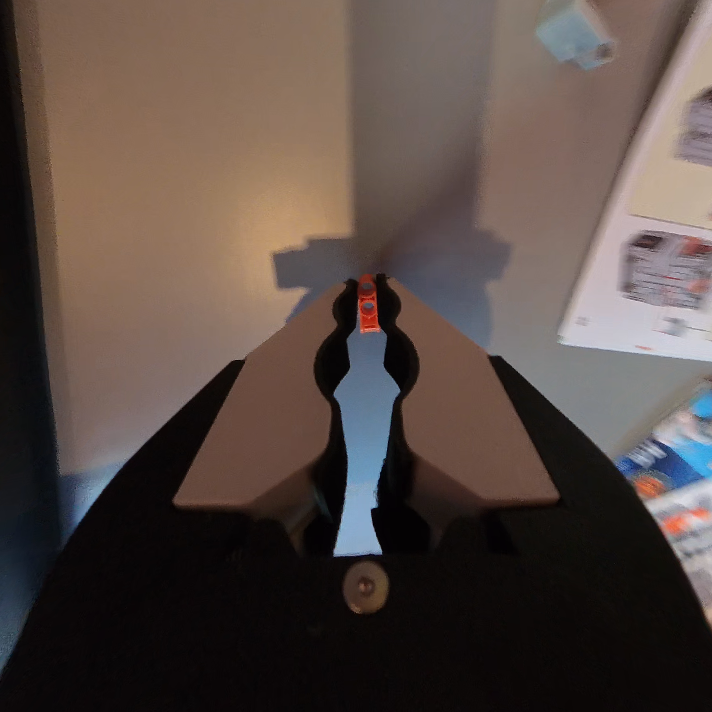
I want to know how far the beige tabletop at (190, 105) is from the camera. Answer in a sentence.
=> It's 13 centimetres away.
is the spot at pixel (492, 343) more distant from the lens than the spot at pixel (446, 118)
=> Yes.
Is the spot at pixel (507, 442) further away from the camera than the spot at pixel (397, 675)?
=> Yes.
